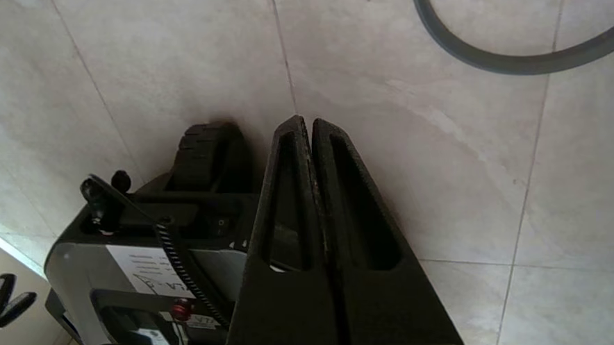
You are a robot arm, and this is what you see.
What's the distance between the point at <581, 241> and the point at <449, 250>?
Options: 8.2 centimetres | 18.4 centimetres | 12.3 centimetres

18.4 centimetres

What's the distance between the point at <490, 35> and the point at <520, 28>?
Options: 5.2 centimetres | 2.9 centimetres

2.9 centimetres

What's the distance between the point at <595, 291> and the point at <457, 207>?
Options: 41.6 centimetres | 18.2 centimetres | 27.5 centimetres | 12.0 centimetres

27.5 centimetres

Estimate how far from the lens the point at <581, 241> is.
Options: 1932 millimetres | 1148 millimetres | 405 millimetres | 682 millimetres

682 millimetres

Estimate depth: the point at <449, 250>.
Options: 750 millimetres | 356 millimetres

750 millimetres

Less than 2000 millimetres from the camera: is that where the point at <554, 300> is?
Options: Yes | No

Yes

